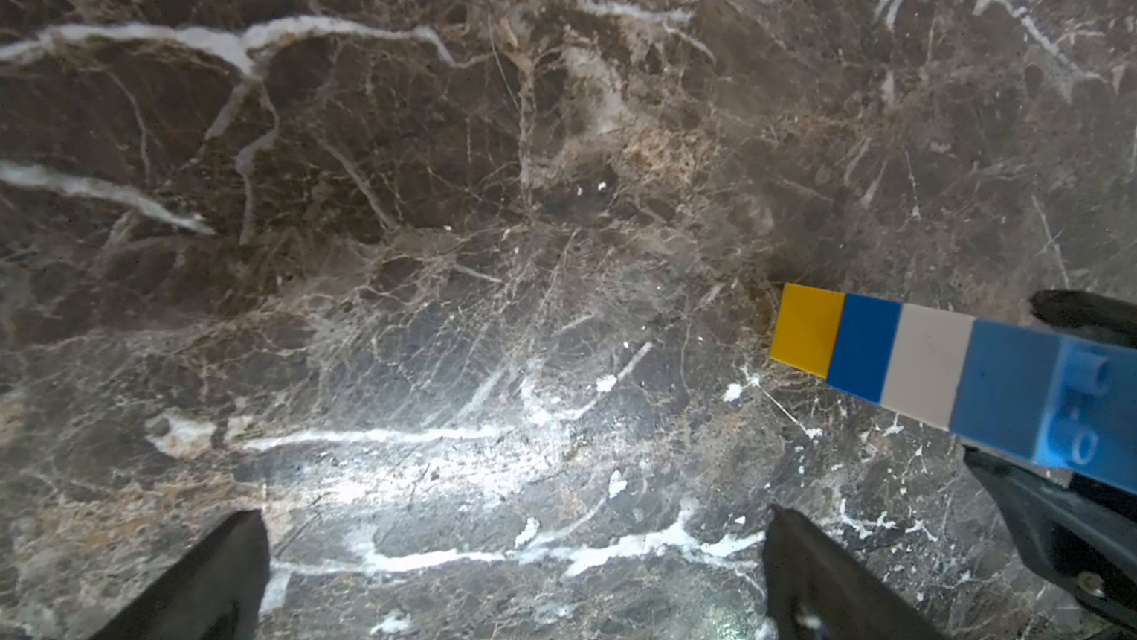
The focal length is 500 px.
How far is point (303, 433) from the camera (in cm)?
15.4
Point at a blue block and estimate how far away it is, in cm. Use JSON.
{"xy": [870, 317], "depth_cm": 16.9}
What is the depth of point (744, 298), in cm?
21.0
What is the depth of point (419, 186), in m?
0.158
